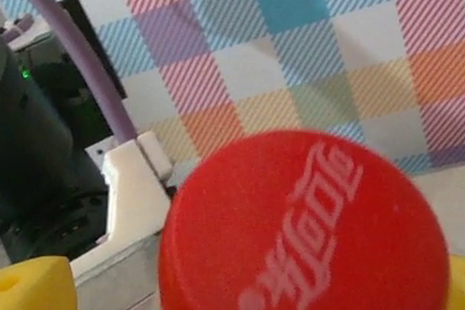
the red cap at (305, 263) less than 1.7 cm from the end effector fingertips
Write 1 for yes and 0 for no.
0

